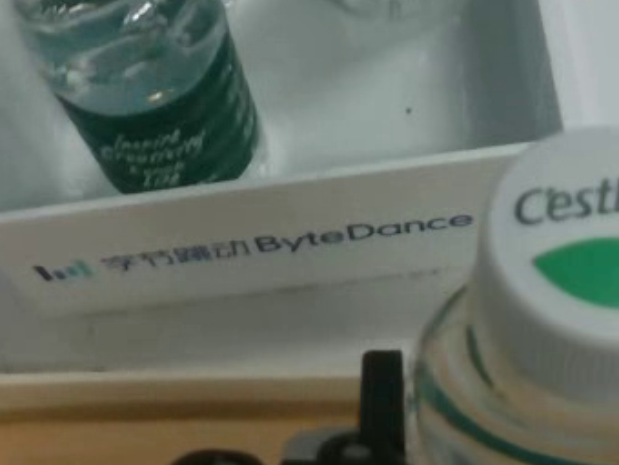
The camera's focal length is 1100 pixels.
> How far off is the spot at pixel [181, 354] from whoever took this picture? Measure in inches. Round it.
16 in
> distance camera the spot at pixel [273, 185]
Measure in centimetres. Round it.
34 cm
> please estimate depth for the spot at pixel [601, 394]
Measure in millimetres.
132 mm
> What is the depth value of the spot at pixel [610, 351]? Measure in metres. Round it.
0.12 m
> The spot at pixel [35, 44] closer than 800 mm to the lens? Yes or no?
Yes
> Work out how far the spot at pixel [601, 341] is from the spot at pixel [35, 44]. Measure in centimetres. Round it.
24 cm
